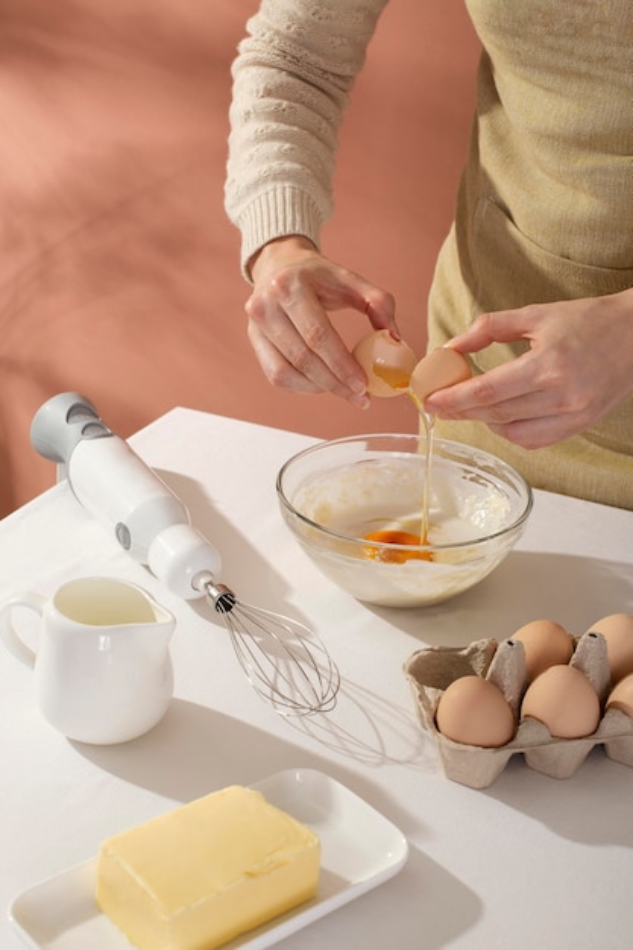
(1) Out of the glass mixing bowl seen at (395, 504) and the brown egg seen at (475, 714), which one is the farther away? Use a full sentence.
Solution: Between the brown egg seen at (475, 714) and the glass mixing bowl seen at (395, 504), the one that lies farther from the camera is the glass mixing bowl.
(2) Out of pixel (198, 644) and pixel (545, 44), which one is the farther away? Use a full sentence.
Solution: Between pixel (545, 44) and pixel (198, 644), the one that lies farther from the camera is pixel (545, 44).
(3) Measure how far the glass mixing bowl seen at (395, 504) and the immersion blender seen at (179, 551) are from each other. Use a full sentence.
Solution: The vector from the glass mixing bowl seen at (395, 504) to the immersion blender seen at (179, 551) has a length of 21 centimetres.
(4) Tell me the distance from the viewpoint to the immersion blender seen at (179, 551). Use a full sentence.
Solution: The z-distance from the camera to the immersion blender seen at (179, 551) is 140 centimetres.
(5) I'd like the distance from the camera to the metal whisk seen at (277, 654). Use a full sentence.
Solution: In this image, the depth of the metal whisk seen at (277, 654) is roughly 135 centimetres.
